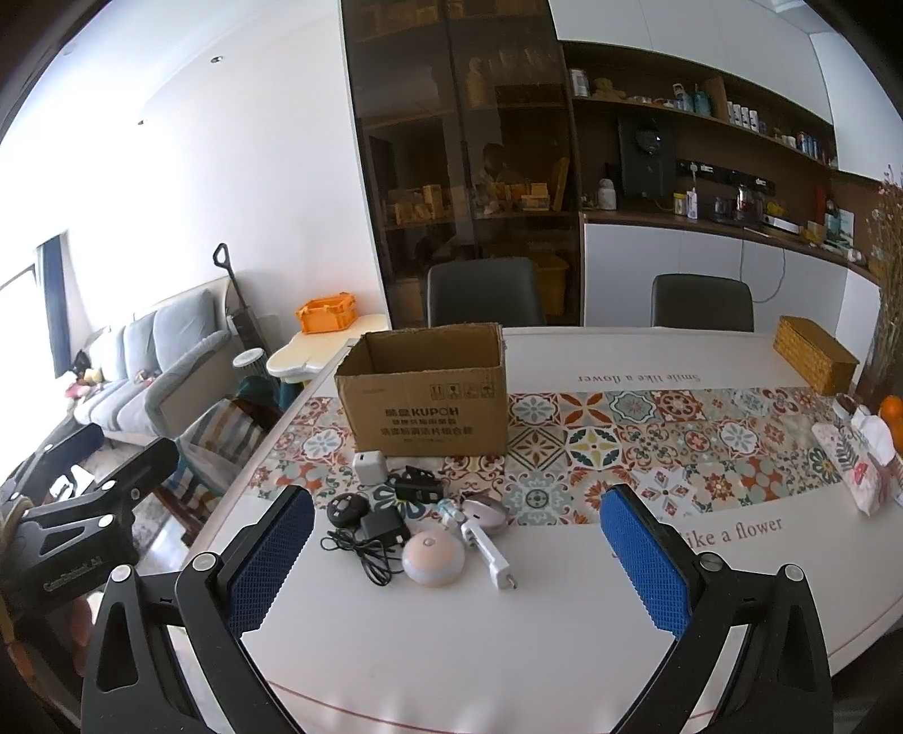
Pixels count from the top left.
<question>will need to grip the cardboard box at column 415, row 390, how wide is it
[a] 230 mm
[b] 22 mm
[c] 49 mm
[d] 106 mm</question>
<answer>[a]</answer>
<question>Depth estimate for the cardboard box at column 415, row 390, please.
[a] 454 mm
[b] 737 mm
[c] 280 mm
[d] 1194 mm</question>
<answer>[a]</answer>
